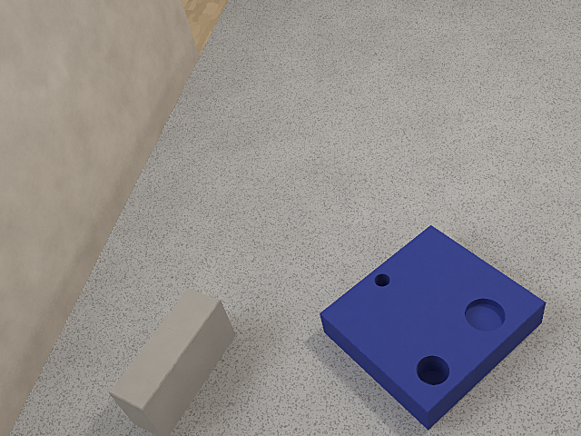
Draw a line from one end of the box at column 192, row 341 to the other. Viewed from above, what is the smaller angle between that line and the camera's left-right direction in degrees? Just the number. 61
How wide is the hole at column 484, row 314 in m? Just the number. 0.027
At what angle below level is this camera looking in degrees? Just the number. 46
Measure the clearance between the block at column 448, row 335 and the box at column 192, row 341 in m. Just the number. 0.068
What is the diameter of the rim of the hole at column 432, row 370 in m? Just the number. 0.021
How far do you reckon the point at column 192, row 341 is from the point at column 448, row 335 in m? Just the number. 0.174
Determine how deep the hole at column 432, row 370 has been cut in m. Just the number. 0.020
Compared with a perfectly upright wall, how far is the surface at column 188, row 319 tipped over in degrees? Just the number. 90
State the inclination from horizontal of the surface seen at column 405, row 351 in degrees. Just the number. 0
